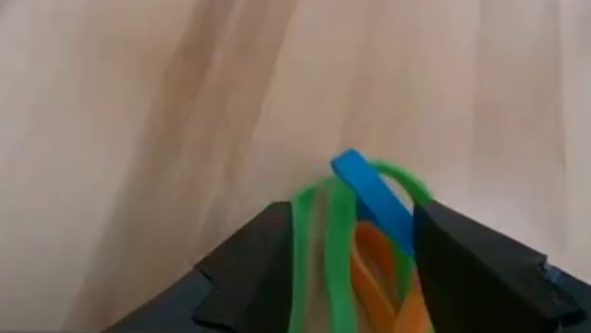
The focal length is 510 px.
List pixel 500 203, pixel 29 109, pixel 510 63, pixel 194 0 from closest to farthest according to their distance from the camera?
pixel 29 109
pixel 194 0
pixel 500 203
pixel 510 63

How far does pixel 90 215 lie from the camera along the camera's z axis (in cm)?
9.7

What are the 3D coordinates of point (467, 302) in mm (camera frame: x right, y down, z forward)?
(26, 21, 79)

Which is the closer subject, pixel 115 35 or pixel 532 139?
pixel 115 35

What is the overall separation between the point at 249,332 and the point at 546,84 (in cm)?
16.7

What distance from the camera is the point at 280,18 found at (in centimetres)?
13.3

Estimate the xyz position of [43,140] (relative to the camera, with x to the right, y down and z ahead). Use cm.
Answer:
(-4.8, -0.5, 9.6)

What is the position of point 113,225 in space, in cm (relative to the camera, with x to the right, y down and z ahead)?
(-3.5, 1.1, 9.9)

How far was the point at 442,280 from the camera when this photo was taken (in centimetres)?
8.9

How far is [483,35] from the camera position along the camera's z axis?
178mm

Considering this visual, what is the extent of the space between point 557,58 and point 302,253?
14.7cm

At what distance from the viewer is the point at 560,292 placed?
0.066 m

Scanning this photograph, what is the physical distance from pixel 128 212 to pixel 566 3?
20.7 centimetres

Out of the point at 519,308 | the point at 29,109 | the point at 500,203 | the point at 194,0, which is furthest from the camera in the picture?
the point at 500,203

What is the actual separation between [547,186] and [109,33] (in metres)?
0.146

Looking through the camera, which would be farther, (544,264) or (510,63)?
(510,63)

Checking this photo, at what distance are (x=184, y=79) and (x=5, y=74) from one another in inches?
1.39

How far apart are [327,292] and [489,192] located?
2.77 inches

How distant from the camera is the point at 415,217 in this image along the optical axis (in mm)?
104

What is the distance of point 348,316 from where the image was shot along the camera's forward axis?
0.113 meters

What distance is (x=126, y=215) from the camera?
100 mm

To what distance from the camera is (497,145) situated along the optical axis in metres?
0.165

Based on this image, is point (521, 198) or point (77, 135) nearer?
point (77, 135)
